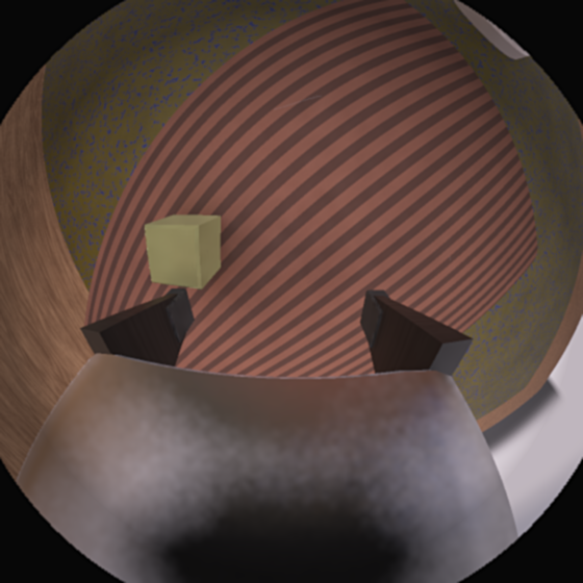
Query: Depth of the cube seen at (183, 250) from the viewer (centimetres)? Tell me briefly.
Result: Measured from the camera, the cube seen at (183, 250) is 8.6 centimetres away.
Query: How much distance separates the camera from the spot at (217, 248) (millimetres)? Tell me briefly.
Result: The spot at (217, 248) appears at a camera distance of 111 millimetres.
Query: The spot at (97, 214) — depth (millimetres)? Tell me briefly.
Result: The estimated depth of the spot at (97, 214) from the camera is 104 millimetres.
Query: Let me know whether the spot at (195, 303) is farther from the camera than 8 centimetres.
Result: yes
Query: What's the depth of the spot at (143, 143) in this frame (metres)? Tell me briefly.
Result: From where the picture was taken, the spot at (143, 143) is about 0.084 metres away.
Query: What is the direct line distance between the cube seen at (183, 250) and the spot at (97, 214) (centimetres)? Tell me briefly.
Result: As the crow flies, the cube seen at (183, 250) to the spot at (97, 214) is 11.1 centimetres.
